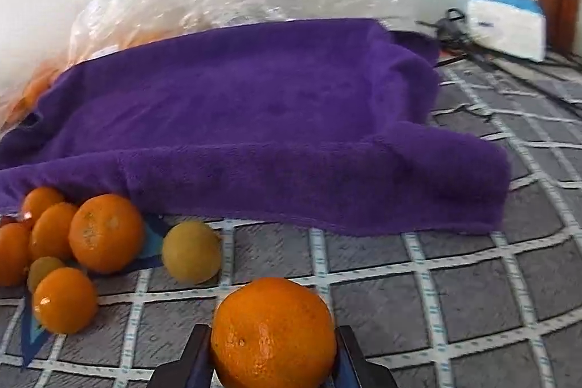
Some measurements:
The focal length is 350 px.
In reality, the yellow fruit near [191, 249] is 2.6 centimeters wide.
Of the grey checked cloth and the purple towel, the one sitting further away is the purple towel.
The yellow fruit near [191, 249] appears at a camera distance of 14.5 centimeters.
